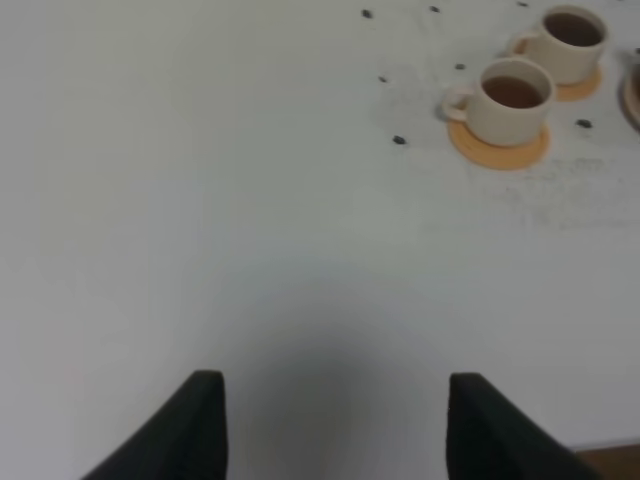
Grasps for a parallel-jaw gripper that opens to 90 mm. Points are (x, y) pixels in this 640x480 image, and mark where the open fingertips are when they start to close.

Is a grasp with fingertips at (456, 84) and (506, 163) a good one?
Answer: Yes

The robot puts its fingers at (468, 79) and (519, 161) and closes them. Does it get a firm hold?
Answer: Yes

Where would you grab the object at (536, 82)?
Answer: [[439, 91], [546, 137]]

